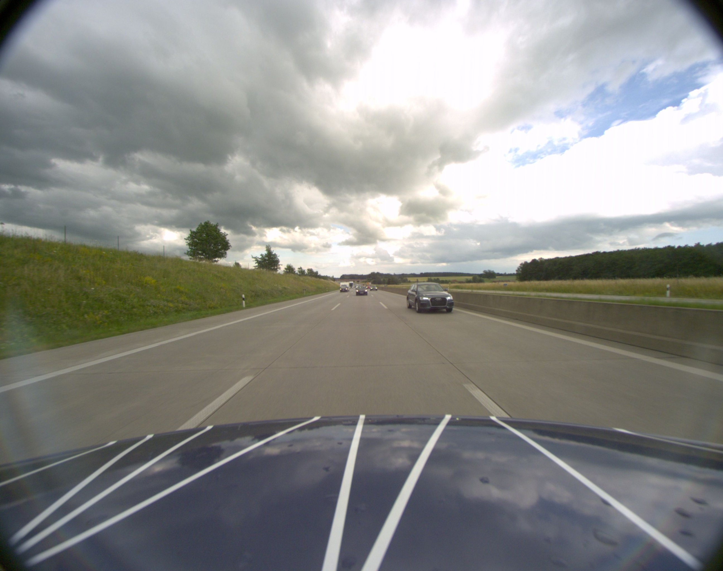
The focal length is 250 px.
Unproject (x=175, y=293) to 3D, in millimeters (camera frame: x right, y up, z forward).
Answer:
(-14544, -382, 19735)

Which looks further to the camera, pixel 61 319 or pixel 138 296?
pixel 138 296

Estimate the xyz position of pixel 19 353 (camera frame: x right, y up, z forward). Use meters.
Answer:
(-9.51, -1.80, 7.02)

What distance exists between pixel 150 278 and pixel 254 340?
16355 mm

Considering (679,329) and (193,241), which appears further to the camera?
(193,241)

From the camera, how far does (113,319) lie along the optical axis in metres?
12.6

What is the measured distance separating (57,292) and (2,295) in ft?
7.06

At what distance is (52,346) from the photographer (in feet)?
25.6

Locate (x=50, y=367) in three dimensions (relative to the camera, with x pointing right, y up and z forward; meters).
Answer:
(-7.14, -1.81, 5.79)

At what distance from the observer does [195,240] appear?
39905mm

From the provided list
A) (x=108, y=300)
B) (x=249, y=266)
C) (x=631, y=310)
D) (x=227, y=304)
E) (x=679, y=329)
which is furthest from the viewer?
(x=249, y=266)

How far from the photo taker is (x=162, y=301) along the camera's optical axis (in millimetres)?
17132

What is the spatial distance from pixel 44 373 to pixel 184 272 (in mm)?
22740

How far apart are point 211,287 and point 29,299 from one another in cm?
1409

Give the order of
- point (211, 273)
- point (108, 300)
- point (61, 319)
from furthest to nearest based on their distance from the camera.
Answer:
point (211, 273) > point (108, 300) > point (61, 319)

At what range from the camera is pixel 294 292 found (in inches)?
1800

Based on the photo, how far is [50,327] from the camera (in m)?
9.97

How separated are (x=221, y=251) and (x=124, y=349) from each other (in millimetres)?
41555

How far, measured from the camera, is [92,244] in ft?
65.6

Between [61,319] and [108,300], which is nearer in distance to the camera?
[61,319]

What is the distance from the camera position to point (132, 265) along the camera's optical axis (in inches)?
827

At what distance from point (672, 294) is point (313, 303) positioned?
1276 inches

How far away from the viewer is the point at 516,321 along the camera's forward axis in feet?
32.3
